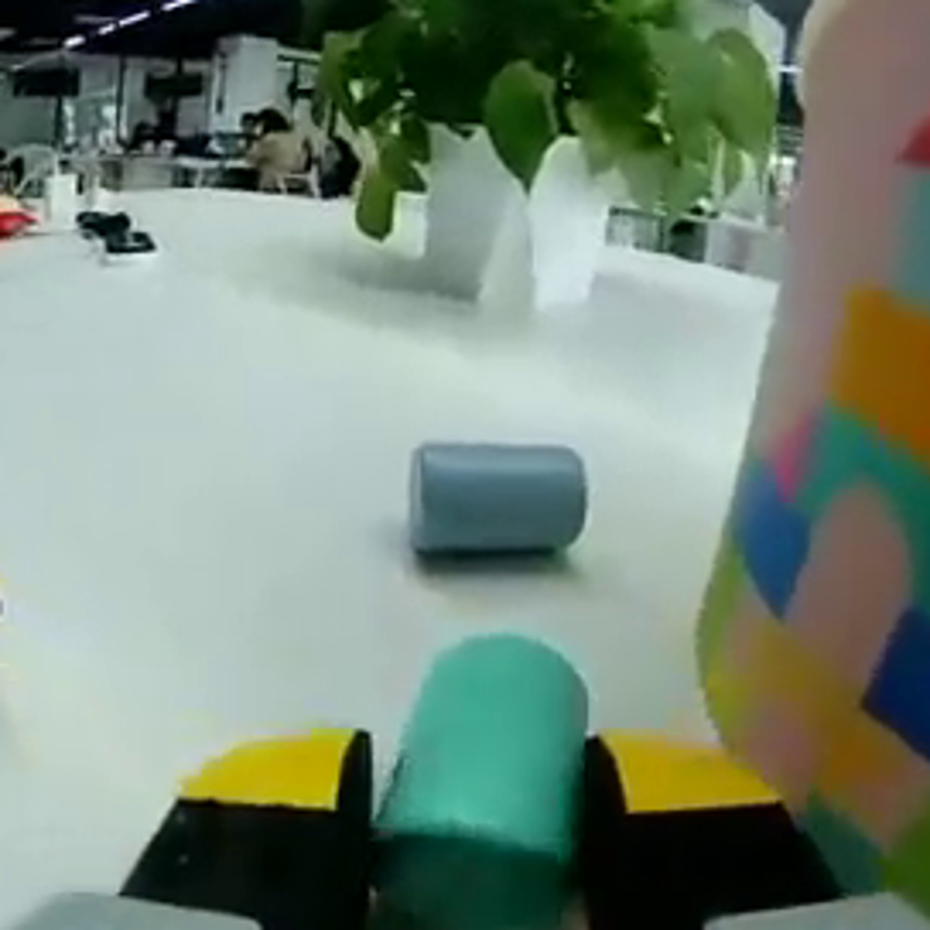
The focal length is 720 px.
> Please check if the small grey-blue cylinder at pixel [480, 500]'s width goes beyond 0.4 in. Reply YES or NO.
YES
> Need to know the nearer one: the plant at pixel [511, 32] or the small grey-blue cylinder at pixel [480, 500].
the small grey-blue cylinder
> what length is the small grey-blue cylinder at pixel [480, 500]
1.8 in
